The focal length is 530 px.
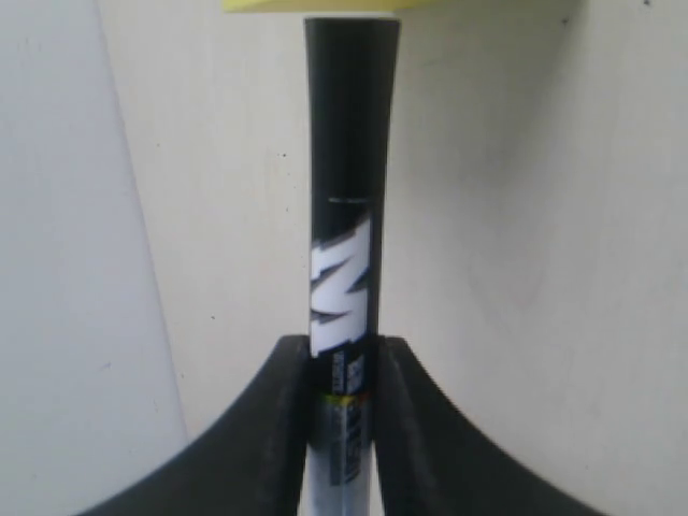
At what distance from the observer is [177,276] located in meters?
0.331

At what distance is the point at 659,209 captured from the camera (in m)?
0.120

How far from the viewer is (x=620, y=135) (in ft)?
0.398

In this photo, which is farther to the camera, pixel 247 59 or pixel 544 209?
pixel 247 59

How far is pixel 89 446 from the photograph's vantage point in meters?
0.334

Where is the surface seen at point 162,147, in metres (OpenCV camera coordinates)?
(-0.100, -0.048, 0.296)

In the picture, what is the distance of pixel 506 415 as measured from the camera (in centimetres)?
16.8

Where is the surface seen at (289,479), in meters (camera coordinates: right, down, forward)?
(-0.008, 0.037, 0.080)

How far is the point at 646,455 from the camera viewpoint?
138mm

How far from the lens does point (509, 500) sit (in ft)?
0.204

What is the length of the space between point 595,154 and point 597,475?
9.1 centimetres

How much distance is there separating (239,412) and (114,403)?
0.300 m

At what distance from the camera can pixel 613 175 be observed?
0.410ft

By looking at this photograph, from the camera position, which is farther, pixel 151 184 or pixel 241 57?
pixel 151 184

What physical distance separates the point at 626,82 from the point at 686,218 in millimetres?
33

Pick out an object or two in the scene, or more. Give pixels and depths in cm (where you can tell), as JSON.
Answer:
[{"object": "marker", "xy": [349, 205], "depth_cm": 8.9}, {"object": "cube", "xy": [313, 5]}]

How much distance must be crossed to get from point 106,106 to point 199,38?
101mm

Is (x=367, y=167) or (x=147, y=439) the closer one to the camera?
(x=367, y=167)
